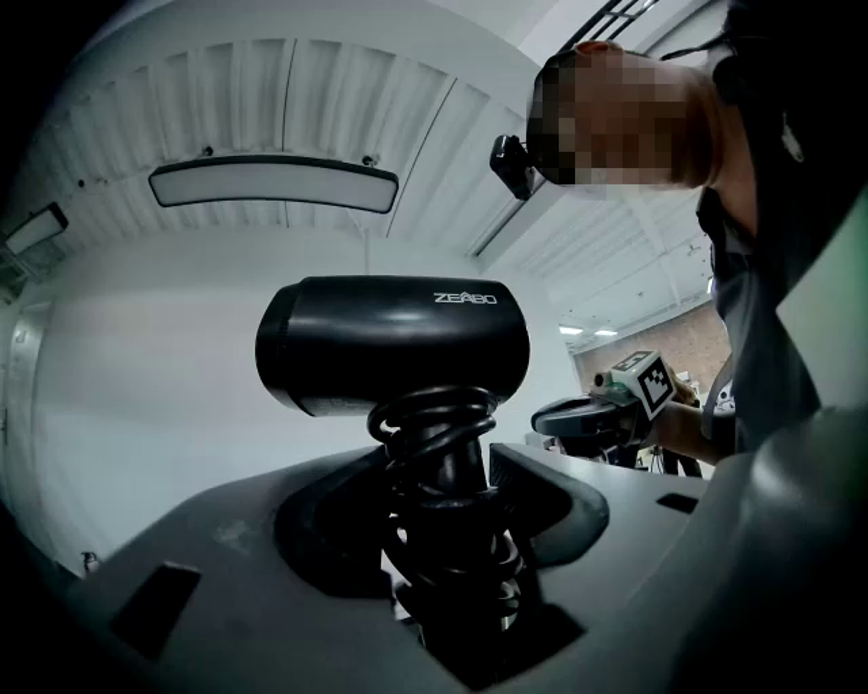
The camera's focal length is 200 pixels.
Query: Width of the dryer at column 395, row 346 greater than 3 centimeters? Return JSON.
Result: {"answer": true}
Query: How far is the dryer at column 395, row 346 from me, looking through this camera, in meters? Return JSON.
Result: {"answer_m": 0.093}
